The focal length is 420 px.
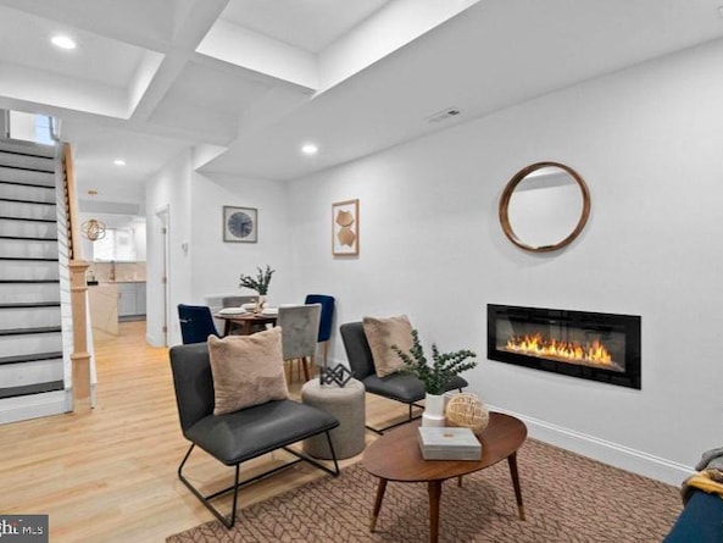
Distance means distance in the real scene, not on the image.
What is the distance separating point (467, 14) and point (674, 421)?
252 cm

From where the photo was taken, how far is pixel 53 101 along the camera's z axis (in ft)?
11.0

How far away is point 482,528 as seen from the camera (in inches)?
79.2

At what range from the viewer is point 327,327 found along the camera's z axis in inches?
198

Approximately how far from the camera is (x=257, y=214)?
5630 millimetres

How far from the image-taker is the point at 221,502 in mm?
2235

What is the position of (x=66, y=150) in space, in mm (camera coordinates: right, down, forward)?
(-3696, -1511, 5110)

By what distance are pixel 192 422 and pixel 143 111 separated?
2683mm

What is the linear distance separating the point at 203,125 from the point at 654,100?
11.8 feet

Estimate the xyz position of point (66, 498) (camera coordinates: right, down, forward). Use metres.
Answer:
(-1.62, 1.24, 2.24)

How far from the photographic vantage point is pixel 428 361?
388 cm

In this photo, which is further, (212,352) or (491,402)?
(491,402)

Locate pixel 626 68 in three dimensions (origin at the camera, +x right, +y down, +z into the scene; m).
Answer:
(1.64, -1.25, 2.62)

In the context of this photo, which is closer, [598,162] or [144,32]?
[144,32]

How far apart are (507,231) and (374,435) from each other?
185 cm

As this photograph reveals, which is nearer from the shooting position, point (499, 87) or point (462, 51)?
point (462, 51)

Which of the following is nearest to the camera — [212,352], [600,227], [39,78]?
[212,352]

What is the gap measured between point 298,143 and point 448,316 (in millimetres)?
2207

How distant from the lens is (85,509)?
2.15m

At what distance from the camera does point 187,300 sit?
5.24m

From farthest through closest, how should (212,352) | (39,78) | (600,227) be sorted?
(39,78)
(600,227)
(212,352)

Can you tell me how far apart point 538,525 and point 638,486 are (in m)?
0.83

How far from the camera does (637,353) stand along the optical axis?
8.55ft
